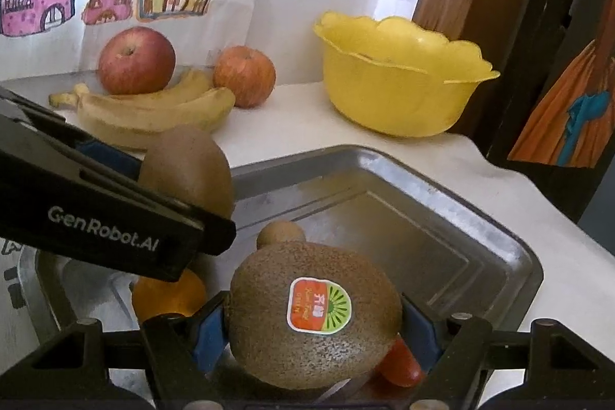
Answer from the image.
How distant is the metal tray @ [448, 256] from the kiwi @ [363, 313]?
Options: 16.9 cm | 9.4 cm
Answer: 16.9 cm
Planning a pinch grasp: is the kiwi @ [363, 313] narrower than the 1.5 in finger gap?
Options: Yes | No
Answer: No
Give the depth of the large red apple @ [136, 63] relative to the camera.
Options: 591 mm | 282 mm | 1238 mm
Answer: 282 mm
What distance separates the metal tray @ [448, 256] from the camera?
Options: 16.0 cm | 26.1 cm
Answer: 26.1 cm
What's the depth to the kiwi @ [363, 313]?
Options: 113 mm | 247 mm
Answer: 113 mm
